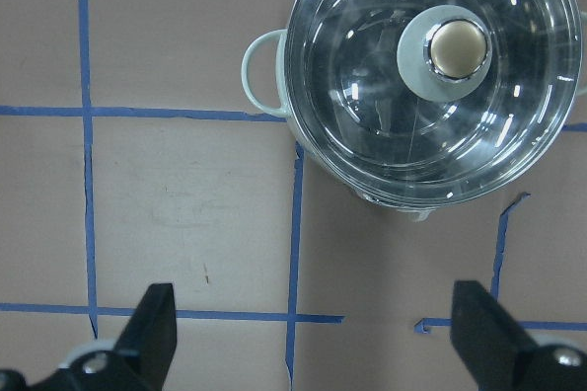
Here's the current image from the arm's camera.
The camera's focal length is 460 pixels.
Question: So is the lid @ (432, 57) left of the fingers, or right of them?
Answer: For the lid @ (432, 57), it's right.

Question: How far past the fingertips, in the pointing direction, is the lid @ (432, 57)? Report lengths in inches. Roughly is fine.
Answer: About 7 in, forward only.

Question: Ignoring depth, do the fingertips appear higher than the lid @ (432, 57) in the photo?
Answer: No.

